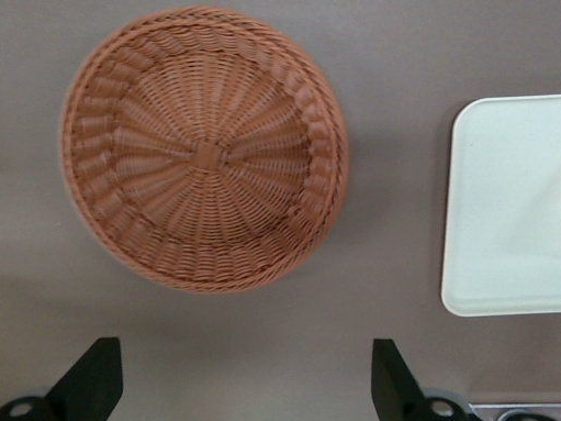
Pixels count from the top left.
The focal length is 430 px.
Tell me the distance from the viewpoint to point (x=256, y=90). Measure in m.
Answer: about 0.446 meters
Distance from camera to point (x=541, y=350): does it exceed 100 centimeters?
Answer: no
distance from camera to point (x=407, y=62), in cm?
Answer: about 44.5 centimeters
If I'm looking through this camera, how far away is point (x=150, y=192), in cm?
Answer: about 48.8 centimeters
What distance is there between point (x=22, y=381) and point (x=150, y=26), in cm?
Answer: about 51.9 centimeters
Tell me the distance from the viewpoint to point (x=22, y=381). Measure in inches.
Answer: about 23.5 inches
